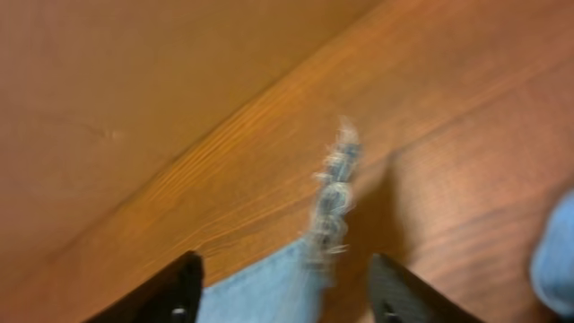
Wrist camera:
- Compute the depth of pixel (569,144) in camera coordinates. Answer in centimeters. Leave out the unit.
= 21.4
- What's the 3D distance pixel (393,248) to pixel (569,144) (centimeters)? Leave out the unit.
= 15.4
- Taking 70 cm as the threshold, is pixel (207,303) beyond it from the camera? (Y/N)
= N
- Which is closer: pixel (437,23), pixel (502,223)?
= pixel (502,223)
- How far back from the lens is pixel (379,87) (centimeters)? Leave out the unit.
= 30.6
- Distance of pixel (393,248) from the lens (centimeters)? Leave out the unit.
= 26.3
